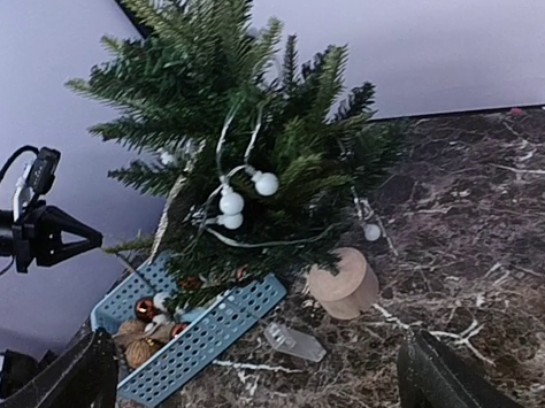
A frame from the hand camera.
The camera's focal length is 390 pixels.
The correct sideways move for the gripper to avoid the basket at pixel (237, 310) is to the right.
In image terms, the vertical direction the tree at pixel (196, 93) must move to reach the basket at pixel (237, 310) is down.
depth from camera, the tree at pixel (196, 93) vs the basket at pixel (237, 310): closer
